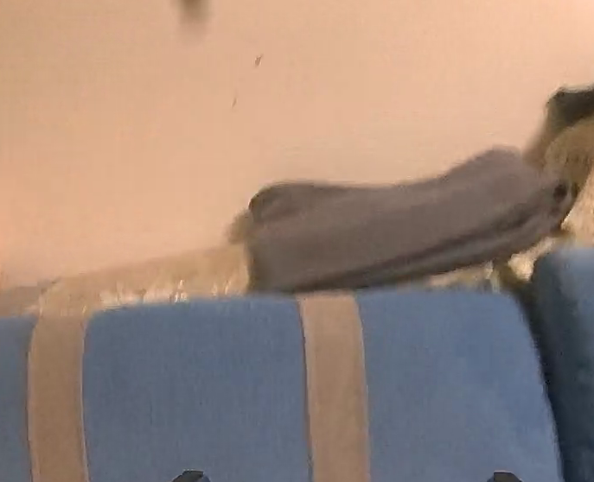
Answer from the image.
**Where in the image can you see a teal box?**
There isn't a teal box in this view.

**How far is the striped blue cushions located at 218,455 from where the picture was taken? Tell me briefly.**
I'd say 427 mm.

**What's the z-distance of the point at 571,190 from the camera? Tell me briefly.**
Roughly 587 mm.

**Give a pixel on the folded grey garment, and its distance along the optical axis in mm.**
399,220, 602 mm

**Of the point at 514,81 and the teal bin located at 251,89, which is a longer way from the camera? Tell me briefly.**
The camera can't see the teal bin from here.

